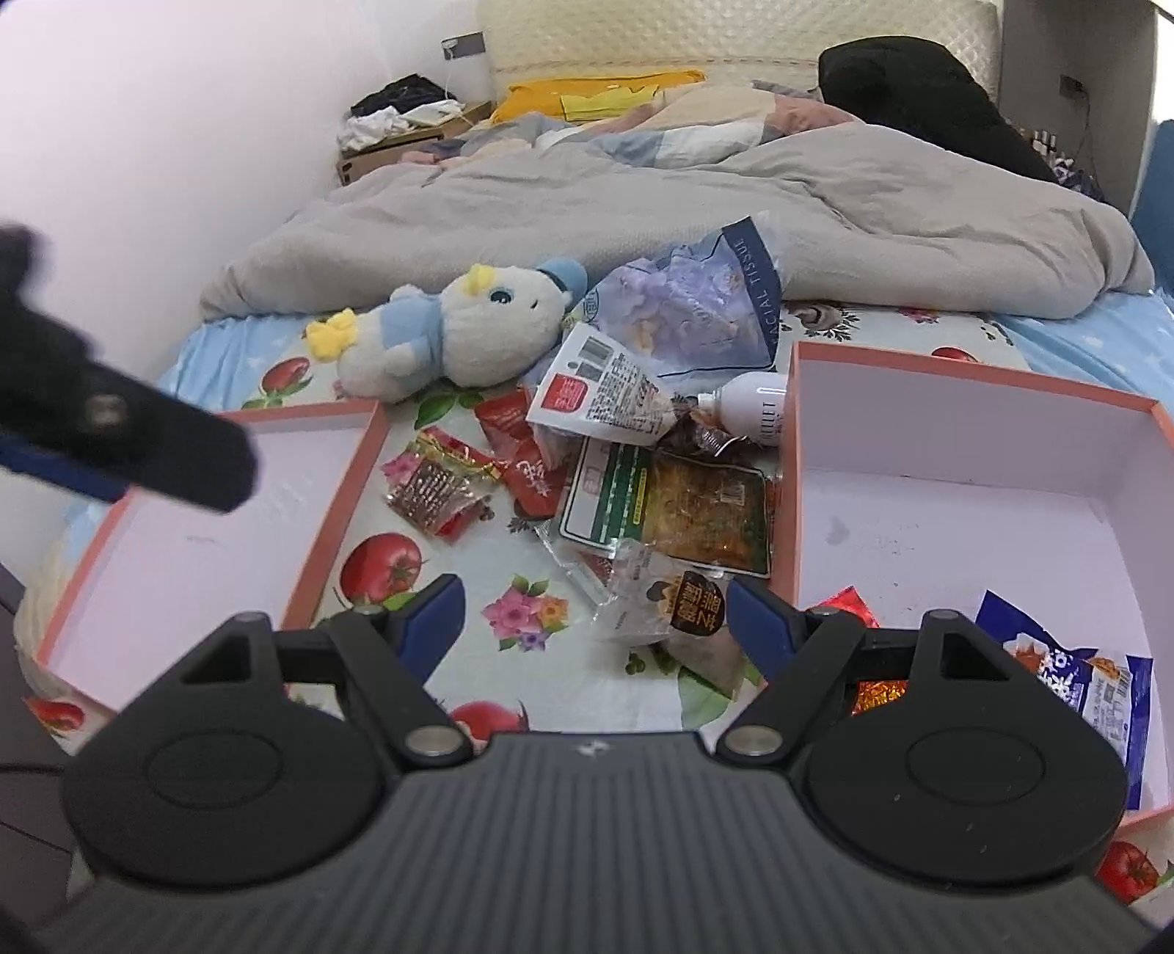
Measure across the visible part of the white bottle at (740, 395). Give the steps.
Physical size ≈ 4.9 cm
Edge pixels: (736, 435), (743, 373)
Apparent size = √((743 − 736)² + (435 − 373)²) = 62 px
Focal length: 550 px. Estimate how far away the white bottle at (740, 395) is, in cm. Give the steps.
Distance = focal length × physical size ÷ apparent size = 550 × 4.9 ÷ 62 = 43.5 cm
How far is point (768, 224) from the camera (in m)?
0.42
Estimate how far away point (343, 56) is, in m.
1.39
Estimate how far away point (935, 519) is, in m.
0.36
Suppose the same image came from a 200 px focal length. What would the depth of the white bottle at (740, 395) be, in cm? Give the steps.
Distance = focal length × physical size ÷ apparent size = 200 × 4.9 ÷ 62 = 15.8 cm
